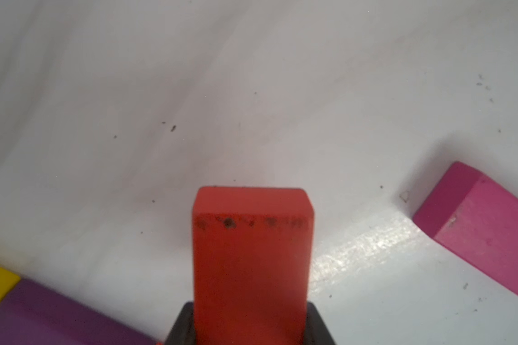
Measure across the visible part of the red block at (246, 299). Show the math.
True size ≈ 2.7 cm
Edge pixels: (194, 299), (306, 299)
Size in pixels = 306 − 194 = 112 px
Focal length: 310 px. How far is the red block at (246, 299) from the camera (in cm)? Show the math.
Distance = focal length × true size ÷ size in pixels = 310 × 2.7 ÷ 112 = 7.5 cm
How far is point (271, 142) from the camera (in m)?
0.116
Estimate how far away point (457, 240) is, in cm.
11.3
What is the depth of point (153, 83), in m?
0.109
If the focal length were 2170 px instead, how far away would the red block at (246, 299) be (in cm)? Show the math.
Distance = focal length × true size ÷ size in pixels = 2170 × 2.7 ÷ 112 = 52.3 cm
